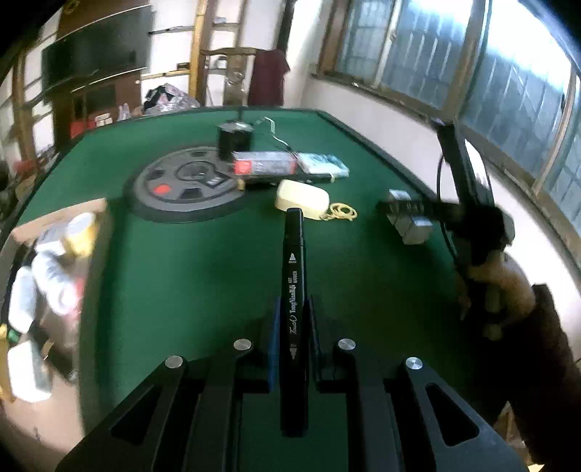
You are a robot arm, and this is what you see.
Q1. Would you say the point at (395, 133) is behind the black cup at (234, 140), depth-wise, from the camera's view? Return a boolean.
A1. True

Q2. If you measured straight from the grey disc at (185, 185) to the black cup at (234, 140) with a ruler, what would you get (centimetres)? A rough figure will do.
A2. Approximately 11 centimeters

Q3. Give the depth of the point at (293, 291) relative to the camera. (Unit: centimetres) A rough figure will do.
A3. Approximately 11 centimeters

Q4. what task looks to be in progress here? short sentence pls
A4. Someone seems to be using a hand-held gripper to pick up or place a small box.

Q5. Report the depth value at the grey disc at (185, 185). (Unit: centimetres) A rough figure will do.
A5. Approximately 28 centimeters

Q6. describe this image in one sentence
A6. A green table seen from above a dark gripper part, with a bin of mixed items on the left, a few objects towards the back, and a hand holding a black device on the right.

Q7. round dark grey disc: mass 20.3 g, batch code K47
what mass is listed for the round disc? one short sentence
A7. The disc's listed mass is 20.3 g.

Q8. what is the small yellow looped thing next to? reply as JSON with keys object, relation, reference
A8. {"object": "small yellow looped thing", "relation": "next to", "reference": "cream rounded object"}

